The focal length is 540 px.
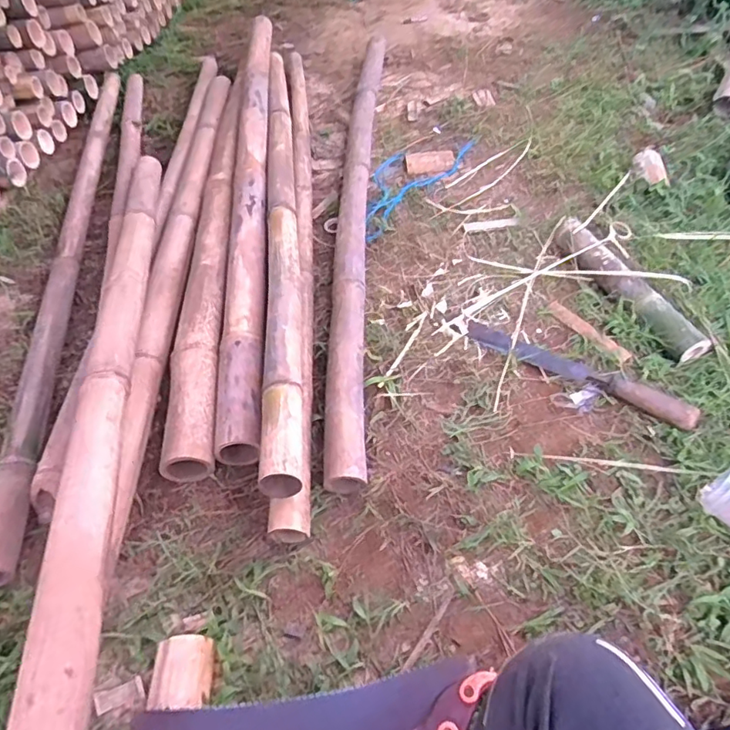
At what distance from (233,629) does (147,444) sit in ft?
1.219

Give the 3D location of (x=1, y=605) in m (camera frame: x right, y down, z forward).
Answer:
(-0.527, 0.349, 0.818)

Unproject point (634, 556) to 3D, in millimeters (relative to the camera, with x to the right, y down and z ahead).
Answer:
(389, 274, 767)

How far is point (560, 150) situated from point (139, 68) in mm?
1693

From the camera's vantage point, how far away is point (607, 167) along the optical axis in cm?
139.9

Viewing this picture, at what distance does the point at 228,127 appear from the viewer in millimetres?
1667

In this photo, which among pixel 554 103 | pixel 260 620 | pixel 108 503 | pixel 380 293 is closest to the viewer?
pixel 108 503

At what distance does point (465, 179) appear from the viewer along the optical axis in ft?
4.849

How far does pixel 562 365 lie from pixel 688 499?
0.981 feet

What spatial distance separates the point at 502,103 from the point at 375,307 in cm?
101.8

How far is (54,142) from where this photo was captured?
1.781 m

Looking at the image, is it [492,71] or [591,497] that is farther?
[492,71]

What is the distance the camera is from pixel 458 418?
3.127 feet

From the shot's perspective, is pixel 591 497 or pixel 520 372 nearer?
pixel 591 497

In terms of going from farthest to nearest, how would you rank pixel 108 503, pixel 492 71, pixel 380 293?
pixel 492 71
pixel 380 293
pixel 108 503

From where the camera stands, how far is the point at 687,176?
133.5cm

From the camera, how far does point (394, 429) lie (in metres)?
0.953

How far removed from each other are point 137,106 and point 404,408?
5.400 feet

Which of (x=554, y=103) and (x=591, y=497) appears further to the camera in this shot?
(x=554, y=103)

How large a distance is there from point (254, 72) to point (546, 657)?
188.2 cm

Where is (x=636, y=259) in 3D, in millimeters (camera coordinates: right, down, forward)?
(596, -232, 1159)

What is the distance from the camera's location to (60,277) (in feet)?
4.199

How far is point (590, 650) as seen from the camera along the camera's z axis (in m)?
0.453
